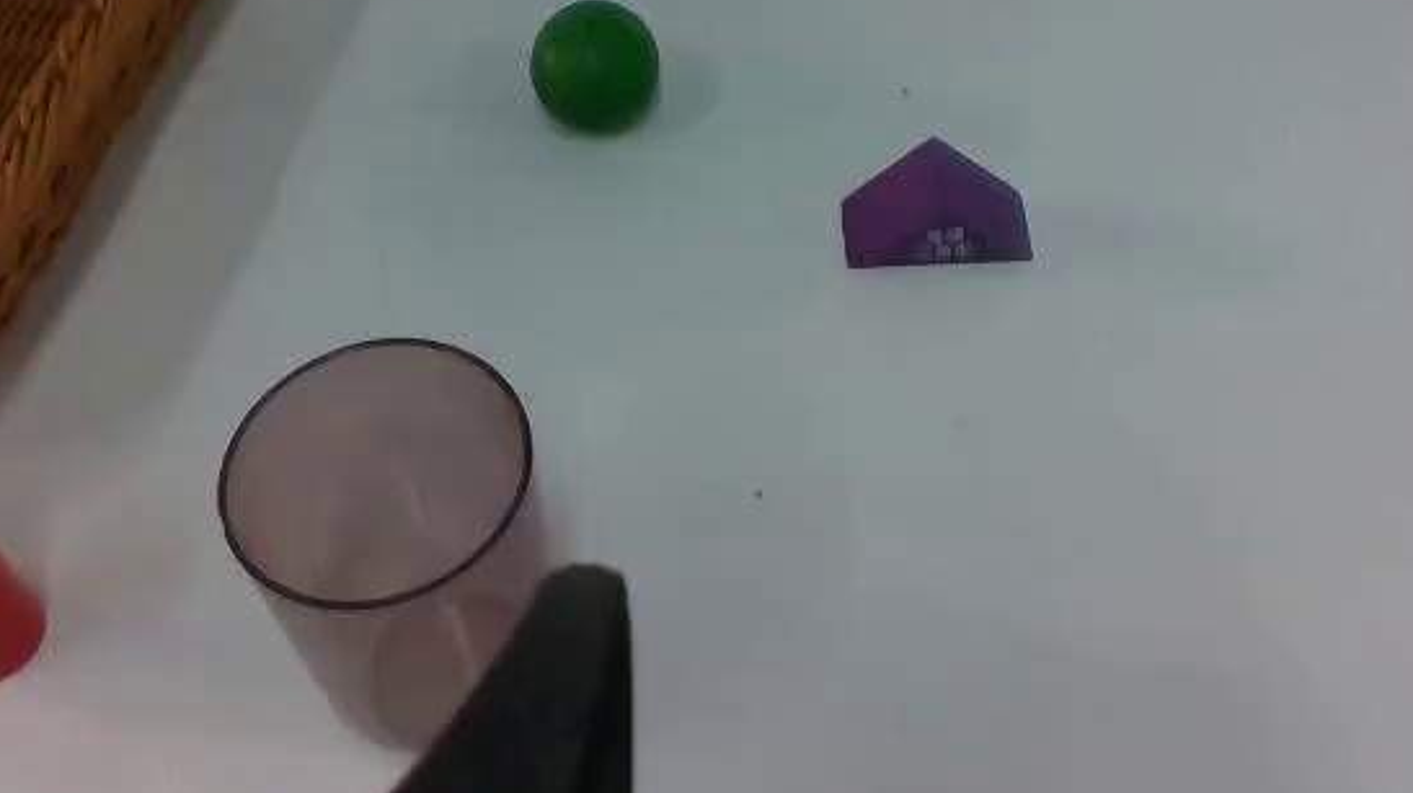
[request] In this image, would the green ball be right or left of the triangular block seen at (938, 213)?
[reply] Left.
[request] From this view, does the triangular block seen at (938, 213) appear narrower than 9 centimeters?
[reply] Yes.
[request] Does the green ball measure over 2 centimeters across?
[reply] Yes.
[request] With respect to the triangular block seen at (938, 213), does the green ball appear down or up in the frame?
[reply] Up.
